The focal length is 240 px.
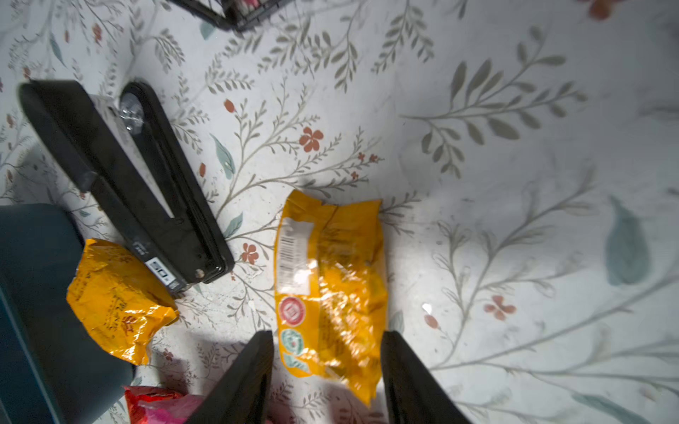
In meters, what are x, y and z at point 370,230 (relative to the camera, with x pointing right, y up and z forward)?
(0.020, -0.010, 0.114)

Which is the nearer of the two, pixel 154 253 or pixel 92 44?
pixel 154 253

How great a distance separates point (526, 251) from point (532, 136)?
50 mm

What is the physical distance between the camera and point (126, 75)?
19.8 cm

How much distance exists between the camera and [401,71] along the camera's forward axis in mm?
120

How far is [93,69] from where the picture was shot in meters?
0.214

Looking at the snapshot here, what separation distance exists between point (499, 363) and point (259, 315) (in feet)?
0.507

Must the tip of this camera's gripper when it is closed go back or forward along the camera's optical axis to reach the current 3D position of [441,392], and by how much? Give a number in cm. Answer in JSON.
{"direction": "back", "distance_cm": 2.9}

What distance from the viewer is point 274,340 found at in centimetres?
17.8

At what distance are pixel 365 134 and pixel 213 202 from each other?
0.123 metres

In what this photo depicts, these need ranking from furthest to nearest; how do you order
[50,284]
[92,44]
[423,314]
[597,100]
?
[50,284] > [92,44] > [423,314] > [597,100]

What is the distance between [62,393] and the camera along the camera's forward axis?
8.39 inches

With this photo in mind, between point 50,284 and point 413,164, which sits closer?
point 413,164

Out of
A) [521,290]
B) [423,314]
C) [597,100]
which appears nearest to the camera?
[597,100]

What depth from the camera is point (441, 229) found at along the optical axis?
12.6cm

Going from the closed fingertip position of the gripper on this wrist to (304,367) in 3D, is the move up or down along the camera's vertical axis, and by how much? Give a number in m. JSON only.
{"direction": "down", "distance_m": 0.032}

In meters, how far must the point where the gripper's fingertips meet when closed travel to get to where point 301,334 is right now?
0.037

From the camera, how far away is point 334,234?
11.7 centimetres

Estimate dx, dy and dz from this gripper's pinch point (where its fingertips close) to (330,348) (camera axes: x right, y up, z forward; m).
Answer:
(0.000, -0.018, 0.029)

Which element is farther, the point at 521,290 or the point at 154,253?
the point at 154,253

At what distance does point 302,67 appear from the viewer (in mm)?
139

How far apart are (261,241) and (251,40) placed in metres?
0.121

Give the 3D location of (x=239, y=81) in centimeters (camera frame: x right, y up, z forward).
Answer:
(-5.9, 7.8, 15.7)

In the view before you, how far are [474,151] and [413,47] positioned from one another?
56 millimetres

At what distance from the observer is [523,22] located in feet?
0.327

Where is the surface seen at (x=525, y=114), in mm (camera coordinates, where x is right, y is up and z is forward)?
(87, 38, 105)
